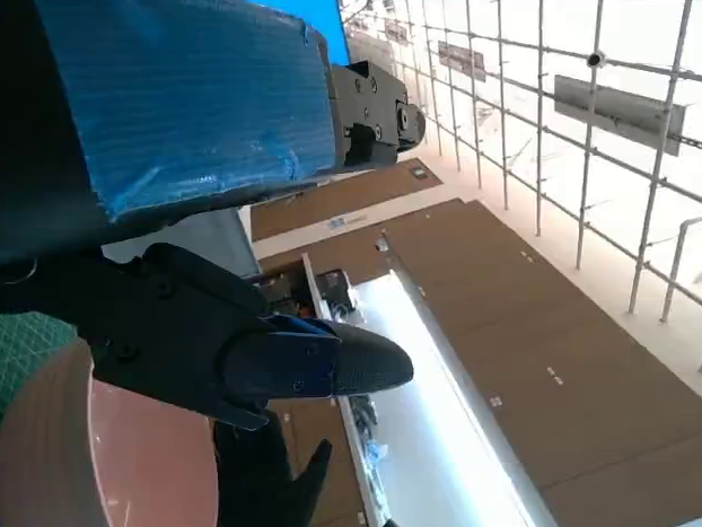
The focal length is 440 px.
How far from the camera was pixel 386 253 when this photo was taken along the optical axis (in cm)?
387.0

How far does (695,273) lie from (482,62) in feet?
8.852

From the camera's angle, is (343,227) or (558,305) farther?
(343,227)

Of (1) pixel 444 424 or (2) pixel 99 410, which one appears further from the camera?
(1) pixel 444 424

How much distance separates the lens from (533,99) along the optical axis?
3786mm

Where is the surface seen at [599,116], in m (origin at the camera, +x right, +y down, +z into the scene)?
(1.759, -1.037, 3.124)

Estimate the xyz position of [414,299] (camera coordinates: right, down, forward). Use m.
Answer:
(0.467, 0.266, 3.260)

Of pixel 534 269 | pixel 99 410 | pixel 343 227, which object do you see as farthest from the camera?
pixel 343 227

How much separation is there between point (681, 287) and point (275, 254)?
3095mm

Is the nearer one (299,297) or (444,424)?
(444,424)

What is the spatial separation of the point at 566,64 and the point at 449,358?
238.4 centimetres

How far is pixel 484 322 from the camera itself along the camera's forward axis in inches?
115.72

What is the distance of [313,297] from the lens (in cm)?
322.9

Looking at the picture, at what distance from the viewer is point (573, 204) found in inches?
141.96

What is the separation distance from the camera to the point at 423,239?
3.825 meters

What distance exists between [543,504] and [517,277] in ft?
5.369

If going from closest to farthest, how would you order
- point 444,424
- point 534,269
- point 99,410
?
point 99,410 < point 444,424 < point 534,269

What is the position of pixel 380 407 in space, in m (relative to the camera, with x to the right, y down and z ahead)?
(0.186, 0.904, 2.760)

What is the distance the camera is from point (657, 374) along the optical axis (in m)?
2.417

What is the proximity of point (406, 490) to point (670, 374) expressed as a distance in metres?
1.574

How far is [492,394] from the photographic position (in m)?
2.500

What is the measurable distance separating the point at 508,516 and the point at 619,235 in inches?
84.42

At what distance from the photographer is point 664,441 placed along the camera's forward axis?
2.112m
